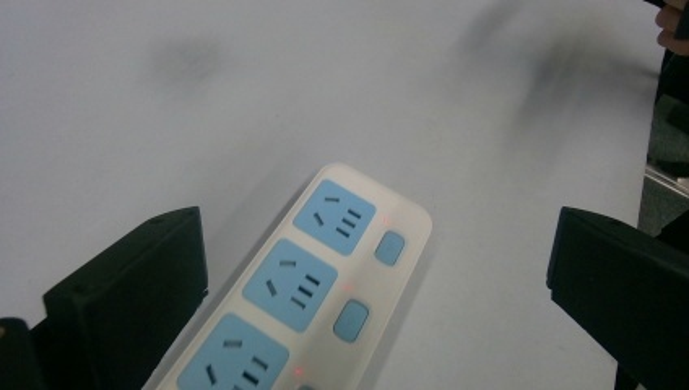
Prompt: How far into the scene is the surface at (49, 171), counting from the camera in millimetres?
Response: Roughly 208 millimeters from the viewpoint.

Prompt: Find the distance between the surface at (143, 194) and the camera. [millimetres]
Response: Looks like 209 millimeters.

Prompt: How far does the camera sit from the surface at (377, 108) in millimetres?
Response: The surface at (377, 108) sits about 266 millimeters away.

Prompt: I need the depth offset of the surface at (496, 56) relative to the surface at (316, 343), please. [millimetres]
Response: Close to 158 millimeters.

